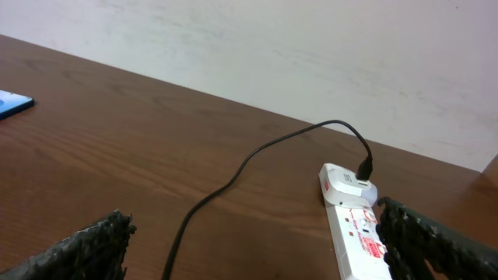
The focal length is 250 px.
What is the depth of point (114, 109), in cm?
44.0
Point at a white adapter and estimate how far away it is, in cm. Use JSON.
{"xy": [350, 194], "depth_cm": 32.8}
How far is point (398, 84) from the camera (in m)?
0.549
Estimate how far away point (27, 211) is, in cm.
24.9
